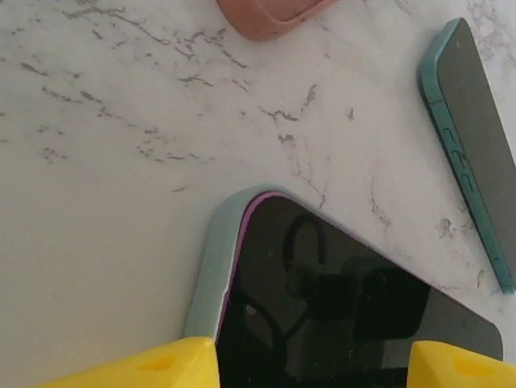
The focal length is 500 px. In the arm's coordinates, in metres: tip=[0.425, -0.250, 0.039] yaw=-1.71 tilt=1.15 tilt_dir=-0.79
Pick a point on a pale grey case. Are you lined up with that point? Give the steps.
Pale grey case: pixel (208, 283)
Going straight down, the gripper lands at: (250, 365)
Gap right in the image ≈ -0.007 m
Gap up in the image ≈ 0.017 m
Image right, in the arm's axes = (cos(yaw), sin(yaw)) = (cos(-1.71), sin(-1.71)) = (-0.139, -0.990)
Image up, in the arm's axes = (-sin(yaw), cos(yaw)) = (0.990, -0.139)
Move = gap right × image right + gap up × image up = -0.007 × (-0.139, -0.990) + 0.017 × (0.990, -0.139) = (0.018, 0.005) m
Target = tip + move = (0.425, -0.250) + (0.018, 0.005) = (0.443, -0.245) m
Length of the move = √(0.018² + 0.005²) = 0.019 m
Lined up (within 0.02 m)? 0.019 < 0.02, so yes
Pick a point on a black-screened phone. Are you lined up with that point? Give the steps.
Black-screened phone: pixel (336, 353)
Going straight down, the gripper lands at: (250, 365)
Gap right in the image ≈ 0.031 m
Gap up in the image ≈ 0.003 m
Image right, in the arm's axes = (cos(yaw), sin(yaw)) = (cos(-1.71), sin(-1.71)) = (-0.139, -0.990)
Image up, in the arm's axes = (-sin(yaw), cos(yaw)) = (0.990, -0.139)
Move = gap right × image right + gap up × image up = 0.031 × (-0.139, -0.990) + 0.003 × (0.990, -0.139) = (-0.001, -0.031) m
Target = tip + move = (0.425, -0.250) + (-0.001, -0.031) = (0.424, -0.281) m
Length of the move = √((-0.001)² + (-0.031)²) = 0.031 m
Lined up (within 0.02 m)? 0.031 ≥ 0.02, so no
